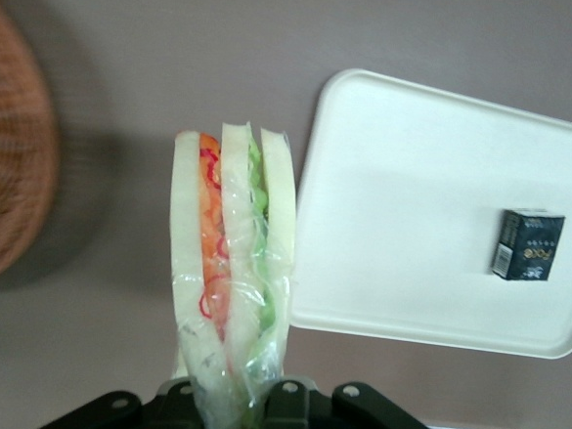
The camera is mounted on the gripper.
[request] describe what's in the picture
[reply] A gripper is at a plastic-wrapped sandwich on a grey surface, with a white tray holding a small dark box on the right and part of a brown woven basket on the left.
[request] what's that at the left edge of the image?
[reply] a brown woven basket
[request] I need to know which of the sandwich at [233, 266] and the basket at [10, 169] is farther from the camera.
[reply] The basket.
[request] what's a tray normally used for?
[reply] It's used for holding or carrying items.
